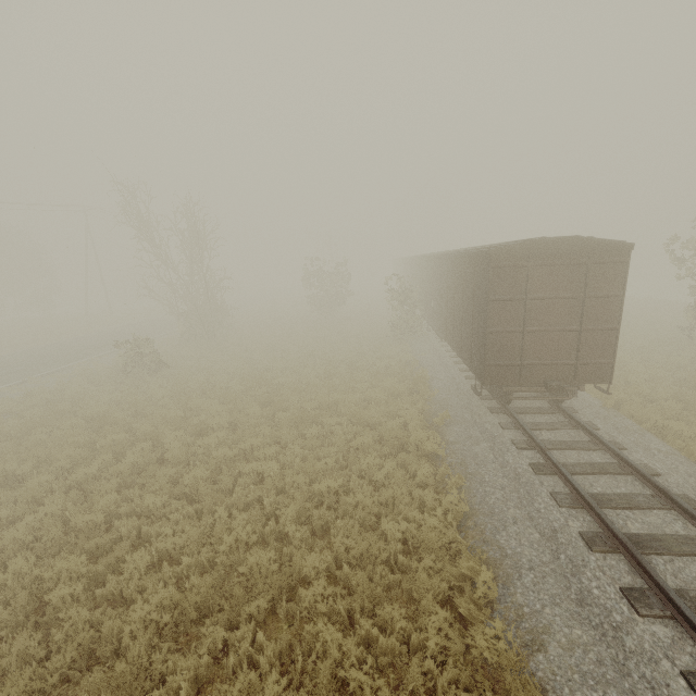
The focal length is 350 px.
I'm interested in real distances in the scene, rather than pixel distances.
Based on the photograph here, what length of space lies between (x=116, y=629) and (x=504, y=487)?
7157 mm

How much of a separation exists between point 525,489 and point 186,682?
21.2ft

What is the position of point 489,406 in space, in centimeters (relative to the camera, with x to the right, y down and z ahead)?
(452, 185, 1108)

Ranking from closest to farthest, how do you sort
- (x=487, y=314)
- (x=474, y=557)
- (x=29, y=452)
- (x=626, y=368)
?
1. (x=474, y=557)
2. (x=487, y=314)
3. (x=29, y=452)
4. (x=626, y=368)

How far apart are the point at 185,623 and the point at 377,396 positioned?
8765 millimetres

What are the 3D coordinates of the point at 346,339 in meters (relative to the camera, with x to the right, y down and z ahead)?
(-0.11, -0.54, 23.12)

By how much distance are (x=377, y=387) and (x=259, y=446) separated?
5.69 meters

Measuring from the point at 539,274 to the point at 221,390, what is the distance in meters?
11.9

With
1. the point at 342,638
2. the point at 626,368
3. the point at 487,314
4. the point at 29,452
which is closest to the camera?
the point at 342,638

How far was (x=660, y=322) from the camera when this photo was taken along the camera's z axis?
23.6m

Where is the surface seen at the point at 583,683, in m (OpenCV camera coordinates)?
(2.70, 3.84, 3.99)

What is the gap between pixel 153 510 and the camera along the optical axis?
7605 mm

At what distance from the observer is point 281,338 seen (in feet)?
81.0

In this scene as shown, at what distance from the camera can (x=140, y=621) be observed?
16.2 feet

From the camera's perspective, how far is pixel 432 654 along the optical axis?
15.3ft

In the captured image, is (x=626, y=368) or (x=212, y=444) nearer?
(x=212, y=444)

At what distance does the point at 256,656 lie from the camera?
470 cm

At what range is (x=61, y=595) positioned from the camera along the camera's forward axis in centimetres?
551

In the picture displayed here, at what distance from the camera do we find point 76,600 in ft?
19.3

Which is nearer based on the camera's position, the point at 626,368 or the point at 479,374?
the point at 479,374

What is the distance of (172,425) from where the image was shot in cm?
1134
